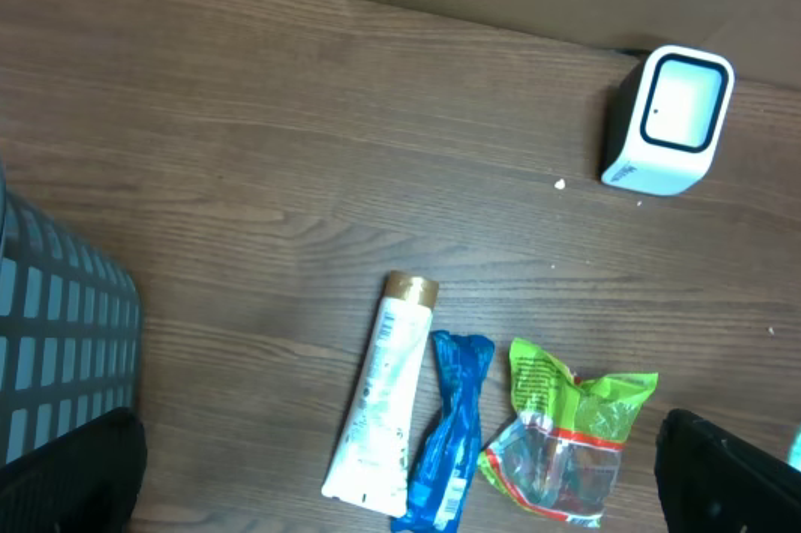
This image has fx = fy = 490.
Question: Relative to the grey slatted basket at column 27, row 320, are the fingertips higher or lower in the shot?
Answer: lower

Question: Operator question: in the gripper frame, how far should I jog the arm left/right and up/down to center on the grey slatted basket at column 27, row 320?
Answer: 18.7 centimetres left, then 6.3 centimetres down

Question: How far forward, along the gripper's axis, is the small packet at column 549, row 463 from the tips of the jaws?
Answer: 23.1 centimetres

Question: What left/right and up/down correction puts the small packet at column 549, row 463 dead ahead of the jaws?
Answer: 13.5 centimetres right, then 26.8 centimetres down

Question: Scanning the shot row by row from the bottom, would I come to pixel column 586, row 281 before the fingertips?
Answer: no

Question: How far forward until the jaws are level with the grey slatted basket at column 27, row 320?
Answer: 13.9 centimetres

